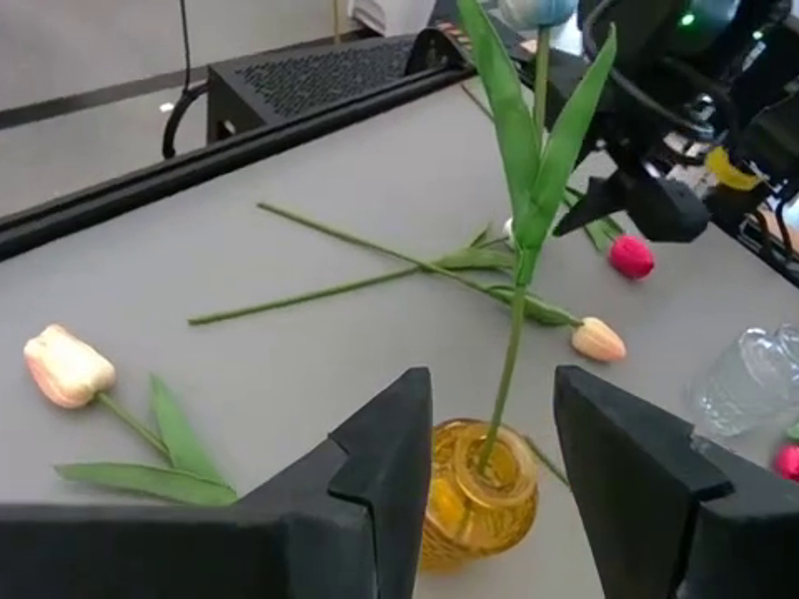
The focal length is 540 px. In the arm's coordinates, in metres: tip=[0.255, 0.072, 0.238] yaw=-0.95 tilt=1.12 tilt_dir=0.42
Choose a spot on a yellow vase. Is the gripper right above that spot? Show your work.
Yellow vase: at (476, 490)
Spot straight below the gripper: below the picture
Error right in the picture ≈ 0.068 m
Error up in the picture ≈ 0.049 m
Picture right, in the arm's axes = (cos(yaw), sin(yaw)) = (cos(-0.95), sin(-0.95)) = (0.582, -0.813)
Picture up, in the arm's axes = (-sin(yaw), cos(yaw)) = (0.813, 0.582)
Move = error right × picture right + error up × picture up = 0.068 × (0.582, -0.813) + 0.049 × (0.813, 0.582) = (0.079, -0.027) m
New position = tip + move = (0.255, 0.072) + (0.079, -0.027) = (0.334, 0.045) m
Distance to move = √(0.079² + (-0.027)²) = 0.083 m
Lined up (within 0.02 m)? 0.083 ≥ 0.02, so no
